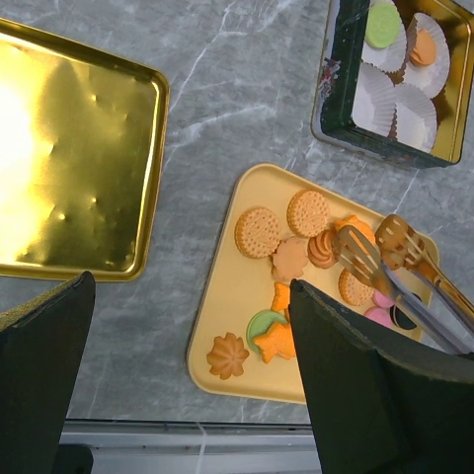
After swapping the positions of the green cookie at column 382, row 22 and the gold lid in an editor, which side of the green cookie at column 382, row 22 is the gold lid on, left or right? right
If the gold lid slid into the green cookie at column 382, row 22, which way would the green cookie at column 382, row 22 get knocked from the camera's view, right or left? right
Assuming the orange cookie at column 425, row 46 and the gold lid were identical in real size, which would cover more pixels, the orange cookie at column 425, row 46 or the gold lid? the gold lid
